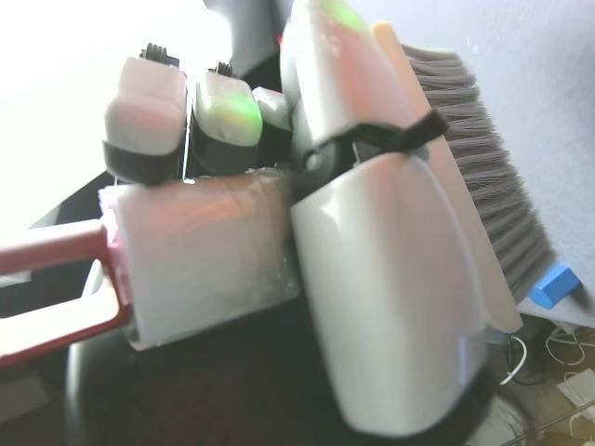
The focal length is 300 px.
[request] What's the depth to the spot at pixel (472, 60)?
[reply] 22.1 centimetres
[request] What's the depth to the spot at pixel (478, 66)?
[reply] 22.0 centimetres
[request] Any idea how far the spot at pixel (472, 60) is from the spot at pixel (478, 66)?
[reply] 0.6 centimetres
